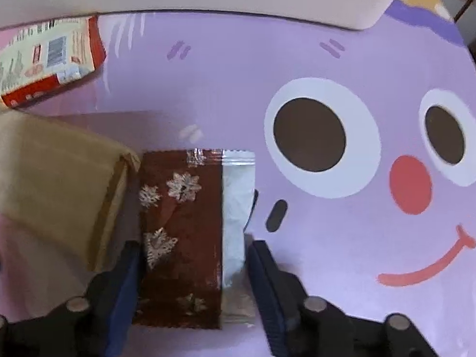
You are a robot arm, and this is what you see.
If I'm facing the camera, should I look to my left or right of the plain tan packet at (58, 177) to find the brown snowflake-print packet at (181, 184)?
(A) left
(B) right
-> (A)
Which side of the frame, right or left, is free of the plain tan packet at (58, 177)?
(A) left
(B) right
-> (B)
